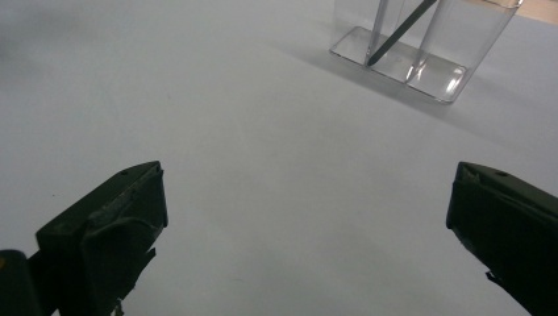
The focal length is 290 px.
**Depth estimate for the spot at (319, 253), please. Answer in a sentence.**
Looking through the camera, the spot at (319, 253) is about 18.4 cm away.

**Depth estimate for the spot at (321, 228), please. Answer in a sentence.**
Looking through the camera, the spot at (321, 228) is about 19.3 cm away.

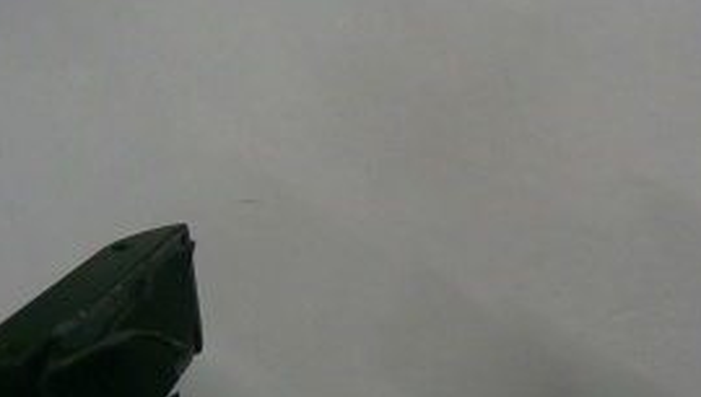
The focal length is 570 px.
**Depth estimate for the spot at (115, 144), please. Answer in a sentence.**
Looking through the camera, the spot at (115, 144) is about 17.0 cm away.

**Depth estimate for the spot at (629, 6), please. Answer in a sentence.**
Looking through the camera, the spot at (629, 6) is about 17.0 cm away.

